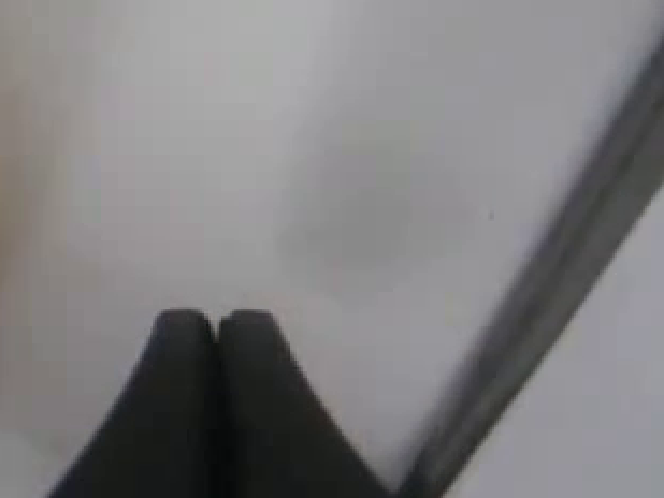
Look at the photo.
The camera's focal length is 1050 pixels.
nearer of the surface at (370,378) and the surface at (284,436)	The surface at (284,436)
range to the surface at (364,432)	5.8 in
true distance the surface at (65,222) to the surface at (559,129)	3.0 in
the surface at (559,129) z distance from camera	5.8 in
measured depth of the surface at (267,162)	6.2 in
which farther the surface at (654,469) or the surface at (65,222)	The surface at (65,222)
